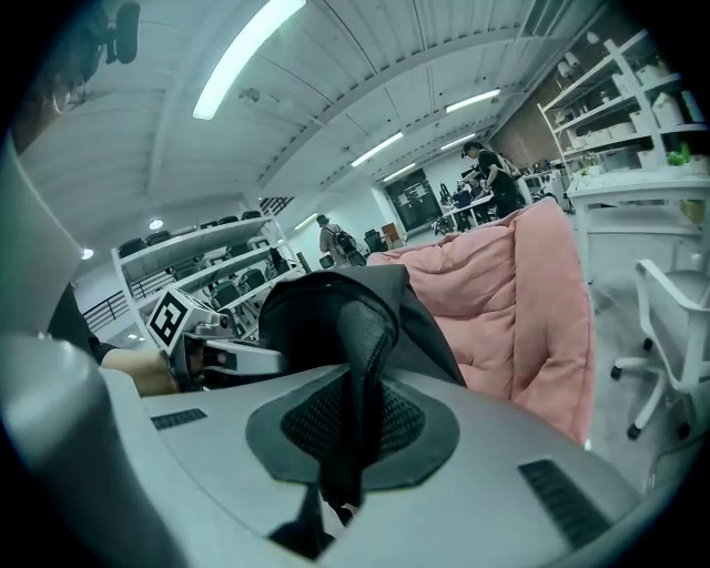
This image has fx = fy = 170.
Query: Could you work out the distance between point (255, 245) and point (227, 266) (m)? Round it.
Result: 0.56 meters
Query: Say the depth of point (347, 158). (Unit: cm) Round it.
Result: 362 centimeters
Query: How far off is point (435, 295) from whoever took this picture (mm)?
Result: 486 millimeters
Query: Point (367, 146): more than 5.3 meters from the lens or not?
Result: no
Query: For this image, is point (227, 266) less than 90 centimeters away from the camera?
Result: no
